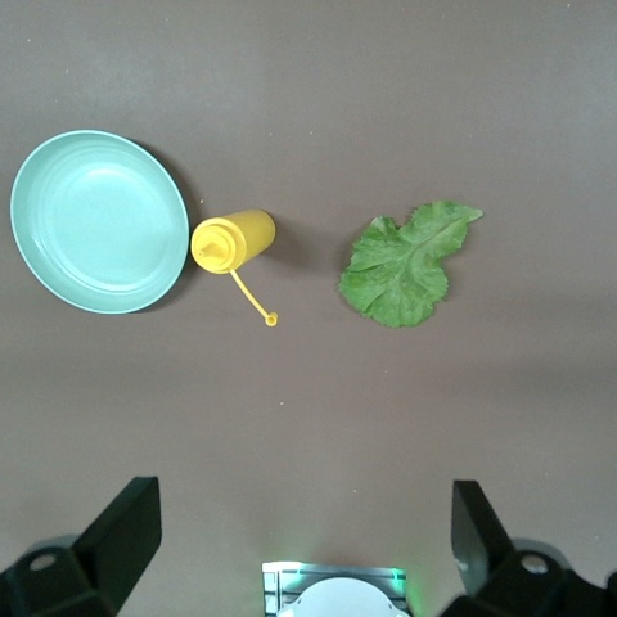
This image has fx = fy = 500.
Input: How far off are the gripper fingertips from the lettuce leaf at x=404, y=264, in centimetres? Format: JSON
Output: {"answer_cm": 40.2}
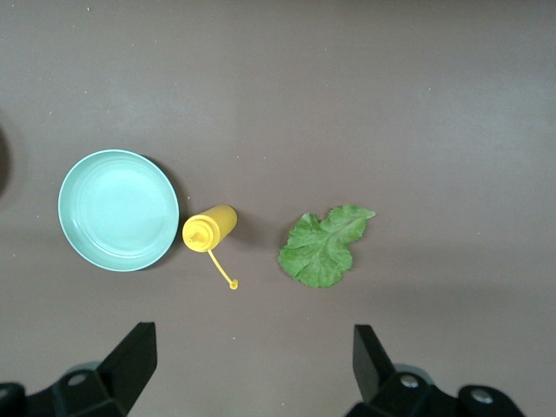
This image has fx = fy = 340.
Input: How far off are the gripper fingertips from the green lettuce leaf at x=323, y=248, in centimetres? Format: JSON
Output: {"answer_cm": 39.0}
